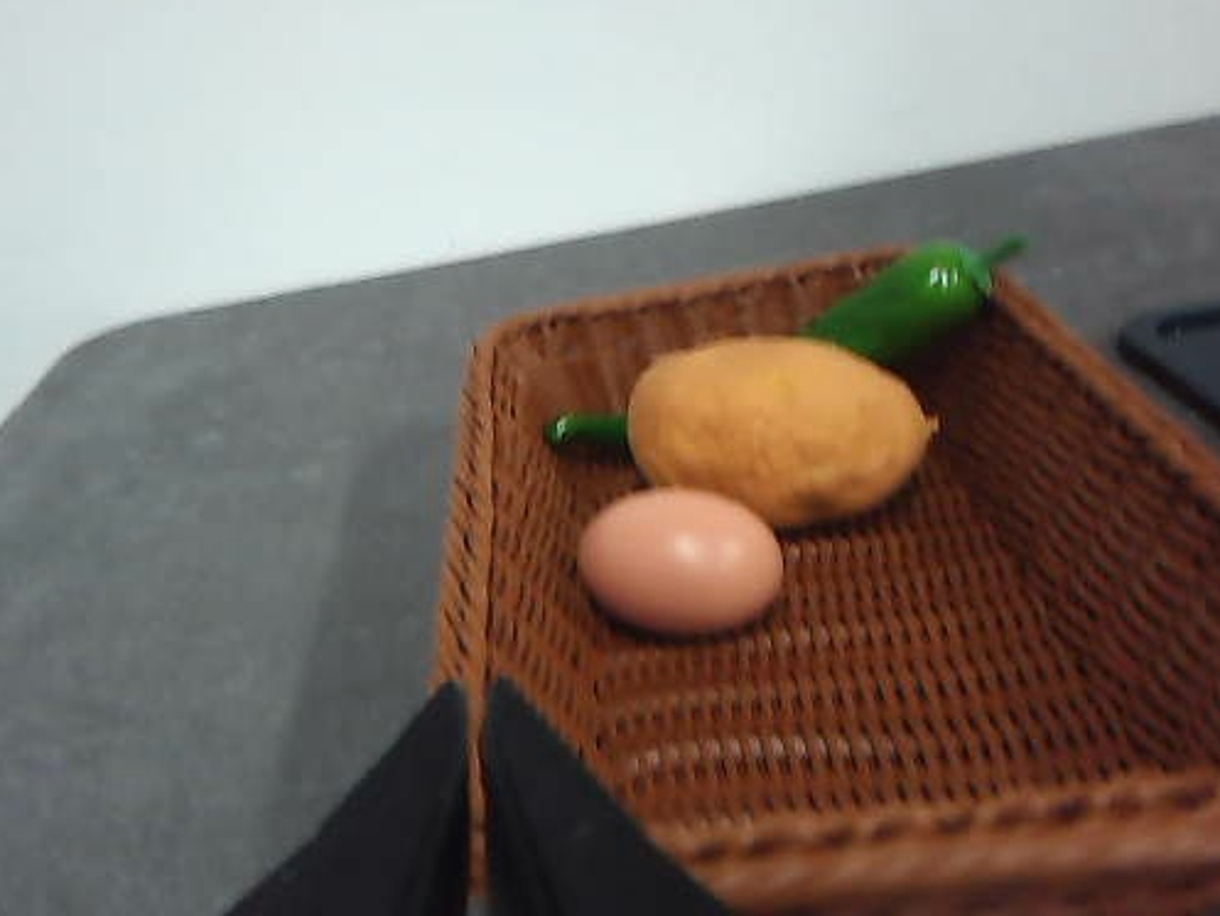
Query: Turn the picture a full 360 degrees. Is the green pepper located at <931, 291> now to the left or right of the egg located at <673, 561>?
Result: Right
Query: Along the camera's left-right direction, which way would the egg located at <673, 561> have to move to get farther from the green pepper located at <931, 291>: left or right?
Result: Left
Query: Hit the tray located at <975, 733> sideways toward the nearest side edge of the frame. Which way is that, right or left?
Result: Right
